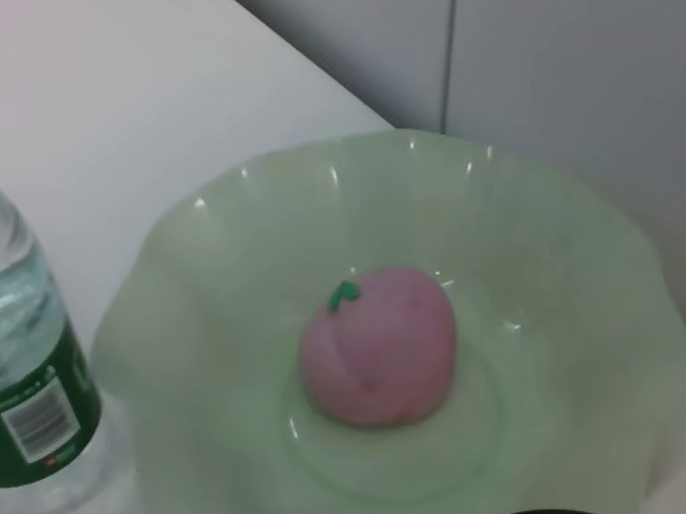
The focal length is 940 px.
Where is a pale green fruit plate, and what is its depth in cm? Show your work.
Pixel: (579, 373)
Opposite edges: (139, 473), (651, 246)
Size in the image = √((651 - 139)² + (473 - 246)²) = 560 px
Physical size ≈ 21.6 cm
Distance = focal length × physical size / size in the image = 940 × 21.6 / 560 = 36.3 cm
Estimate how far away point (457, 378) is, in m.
0.40
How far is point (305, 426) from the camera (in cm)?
38.1
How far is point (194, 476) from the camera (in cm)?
34.4
